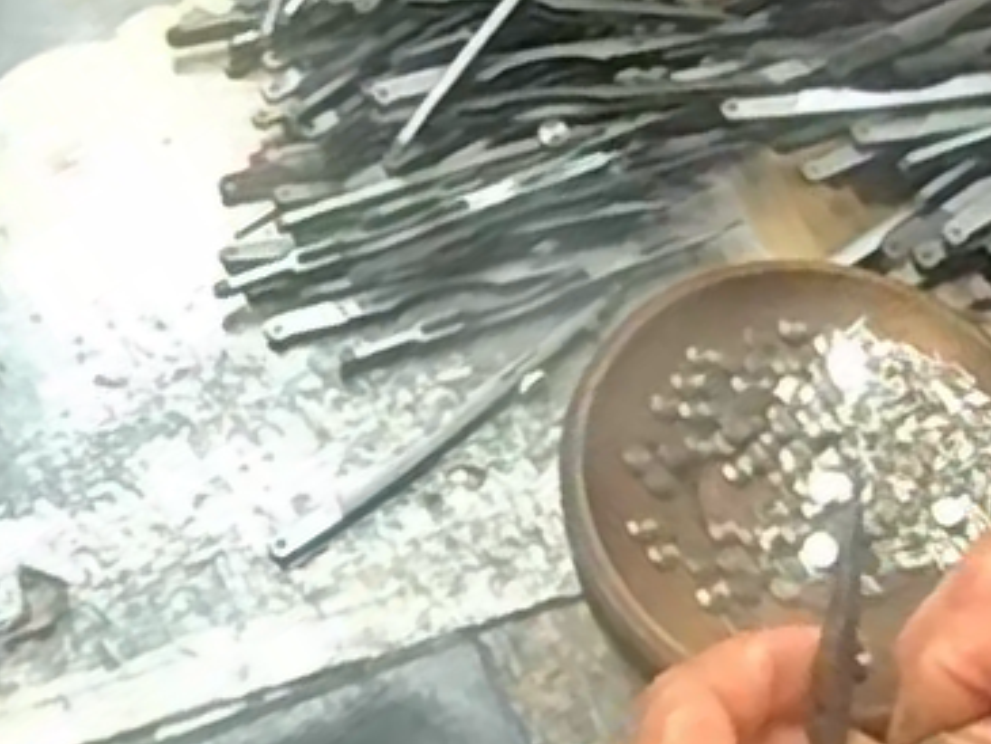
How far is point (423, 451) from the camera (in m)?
0.379
